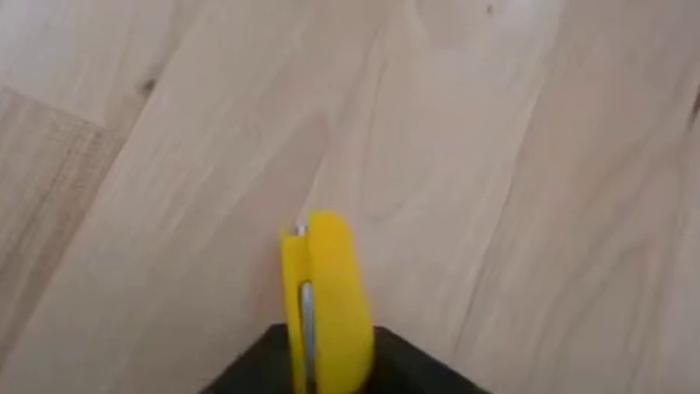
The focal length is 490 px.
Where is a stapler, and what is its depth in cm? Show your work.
Pixel: (326, 304)
Edge pixels: (285, 311), (367, 301)
Size in the image = sqrt((367 - 285)^2 + (311 - 301)^2) = 83 px
Actual size: about 1.7 cm
Depth = focal length * actual size / size in the image = 490 * 1.7 / 83 = 10.0 cm
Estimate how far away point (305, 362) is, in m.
0.097
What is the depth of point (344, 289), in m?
0.100
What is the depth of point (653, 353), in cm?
11.3
